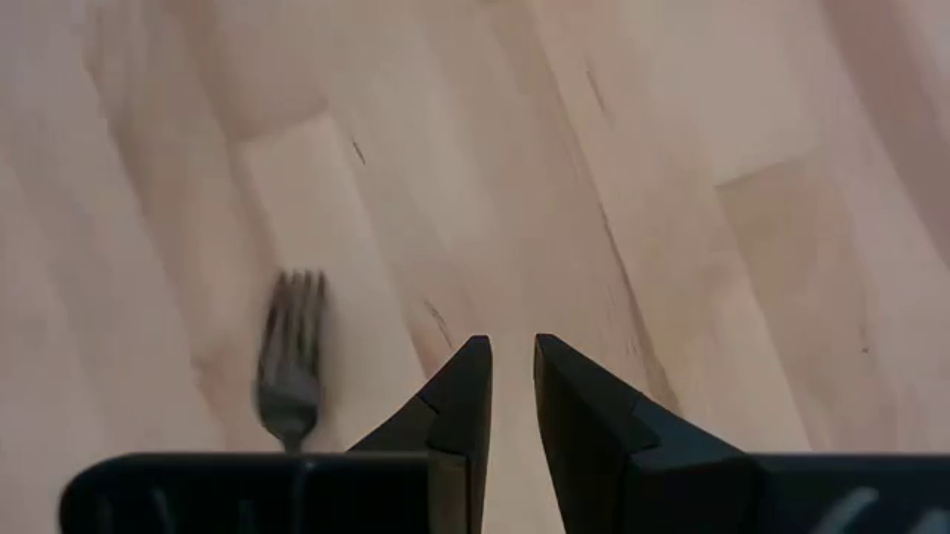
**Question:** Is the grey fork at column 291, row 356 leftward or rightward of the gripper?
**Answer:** left

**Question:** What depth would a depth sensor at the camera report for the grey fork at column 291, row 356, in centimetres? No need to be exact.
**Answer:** ~19 cm

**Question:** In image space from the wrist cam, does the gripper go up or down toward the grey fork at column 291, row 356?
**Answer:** down

